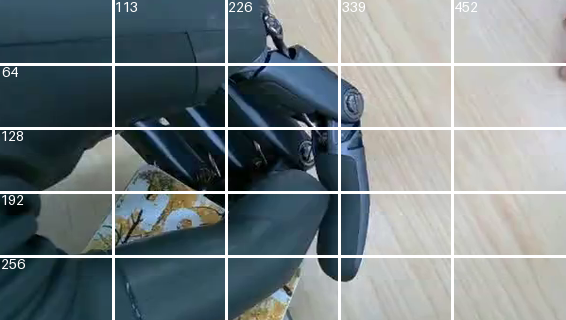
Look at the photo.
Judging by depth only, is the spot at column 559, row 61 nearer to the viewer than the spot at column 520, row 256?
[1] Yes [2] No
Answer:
[2] No
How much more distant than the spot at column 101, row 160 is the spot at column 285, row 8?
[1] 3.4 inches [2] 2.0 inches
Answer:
[2] 2.0 inches
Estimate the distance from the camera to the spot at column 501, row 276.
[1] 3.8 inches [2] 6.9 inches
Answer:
[2] 6.9 inches
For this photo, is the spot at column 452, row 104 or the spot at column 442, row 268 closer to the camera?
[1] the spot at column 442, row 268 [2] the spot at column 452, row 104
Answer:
[1] the spot at column 442, row 268
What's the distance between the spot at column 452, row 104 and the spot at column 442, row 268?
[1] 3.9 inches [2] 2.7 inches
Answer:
[1] 3.9 inches
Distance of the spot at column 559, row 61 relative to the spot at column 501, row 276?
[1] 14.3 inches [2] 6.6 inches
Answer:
[2] 6.6 inches
